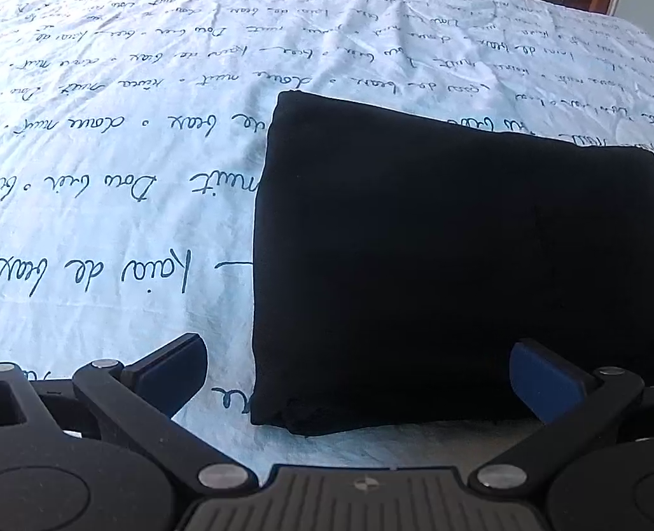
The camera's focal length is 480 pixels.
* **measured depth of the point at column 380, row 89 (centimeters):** 35.1
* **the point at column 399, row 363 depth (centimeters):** 16.7
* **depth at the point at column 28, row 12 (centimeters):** 51.1
